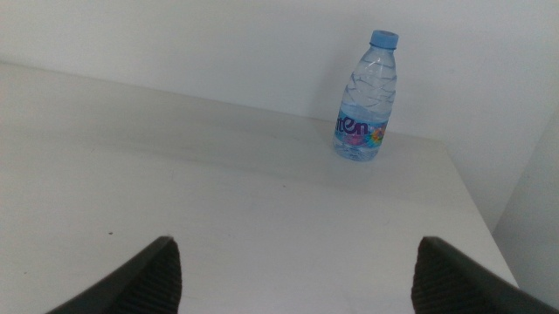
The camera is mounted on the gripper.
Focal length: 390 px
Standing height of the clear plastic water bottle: 16.3 cm
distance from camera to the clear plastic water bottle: 49.8 cm
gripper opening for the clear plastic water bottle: 6.2 cm
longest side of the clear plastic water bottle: 16.8 cm
